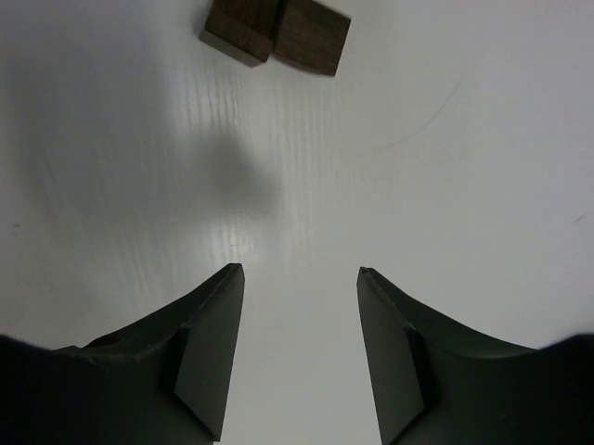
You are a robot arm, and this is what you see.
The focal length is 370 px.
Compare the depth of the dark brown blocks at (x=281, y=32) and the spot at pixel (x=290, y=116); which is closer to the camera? the dark brown blocks at (x=281, y=32)
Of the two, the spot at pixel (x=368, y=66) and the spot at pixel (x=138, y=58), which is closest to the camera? the spot at pixel (x=138, y=58)
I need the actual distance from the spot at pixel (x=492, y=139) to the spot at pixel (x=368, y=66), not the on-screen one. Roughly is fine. 11 centimeters
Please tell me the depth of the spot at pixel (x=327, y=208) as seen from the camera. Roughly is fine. 23 centimeters
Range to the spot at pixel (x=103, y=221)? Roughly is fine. 18 centimeters
